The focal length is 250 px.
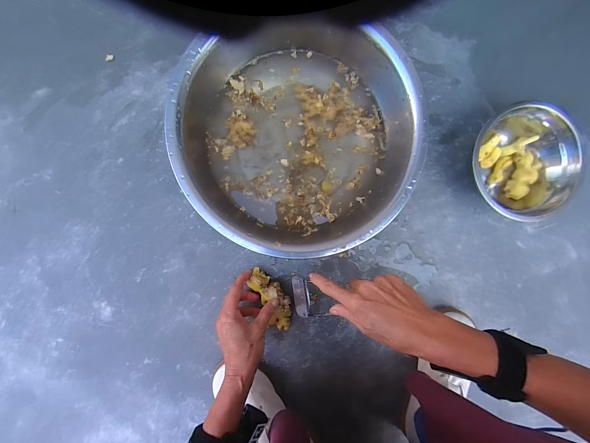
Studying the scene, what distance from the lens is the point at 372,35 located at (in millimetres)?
317

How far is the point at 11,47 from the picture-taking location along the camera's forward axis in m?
0.38

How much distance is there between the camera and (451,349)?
0.793ft

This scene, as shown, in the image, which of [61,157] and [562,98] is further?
[562,98]

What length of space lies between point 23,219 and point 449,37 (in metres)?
0.74

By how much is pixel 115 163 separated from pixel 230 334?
1.043ft

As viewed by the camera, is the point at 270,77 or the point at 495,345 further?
the point at 270,77

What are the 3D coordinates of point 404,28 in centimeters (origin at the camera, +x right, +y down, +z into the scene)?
(17.9, -31.5, 40.6)

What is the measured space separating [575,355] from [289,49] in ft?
2.30

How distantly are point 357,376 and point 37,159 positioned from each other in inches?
24.55

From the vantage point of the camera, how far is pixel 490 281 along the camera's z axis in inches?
16.88

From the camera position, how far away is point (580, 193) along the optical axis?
0.43m

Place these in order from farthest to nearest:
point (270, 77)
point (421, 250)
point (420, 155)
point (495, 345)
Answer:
point (421, 250) → point (270, 77) → point (420, 155) → point (495, 345)

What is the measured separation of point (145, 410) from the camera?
408mm

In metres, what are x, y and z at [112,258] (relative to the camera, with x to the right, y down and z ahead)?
(-0.292, 0.059, 0.398)

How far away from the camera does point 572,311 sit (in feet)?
1.43

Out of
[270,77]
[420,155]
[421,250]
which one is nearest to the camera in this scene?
[420,155]

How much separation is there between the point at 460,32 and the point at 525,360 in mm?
481

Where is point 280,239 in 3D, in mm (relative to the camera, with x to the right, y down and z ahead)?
(-22, 27, 374)

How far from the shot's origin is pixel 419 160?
322 millimetres

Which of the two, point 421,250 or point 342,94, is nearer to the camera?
point 342,94

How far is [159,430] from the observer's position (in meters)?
0.41

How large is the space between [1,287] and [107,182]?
0.23 metres
